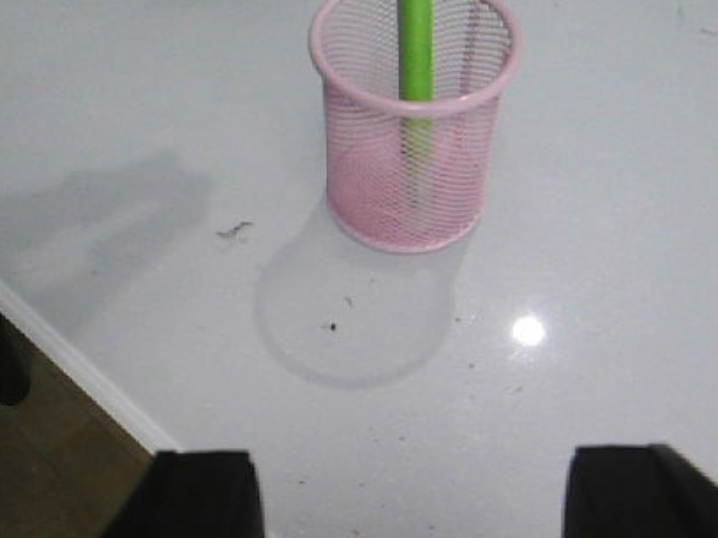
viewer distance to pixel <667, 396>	14.7 in.
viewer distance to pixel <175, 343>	15.4 in.
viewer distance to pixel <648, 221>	17.0 in.
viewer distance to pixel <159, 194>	17.4 in.
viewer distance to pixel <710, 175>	17.7 in.
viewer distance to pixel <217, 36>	20.3 in.
